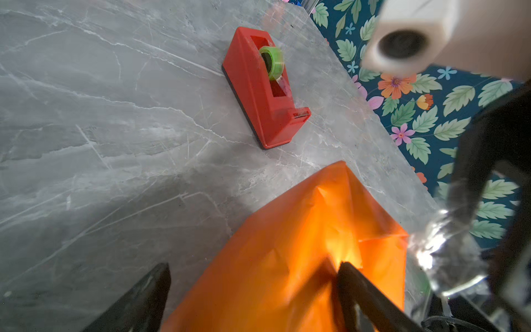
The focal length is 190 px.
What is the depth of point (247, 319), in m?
0.070
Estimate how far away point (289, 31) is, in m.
0.469
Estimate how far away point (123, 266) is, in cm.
15.2
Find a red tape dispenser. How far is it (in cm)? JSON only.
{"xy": [253, 64], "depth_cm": 24.5}
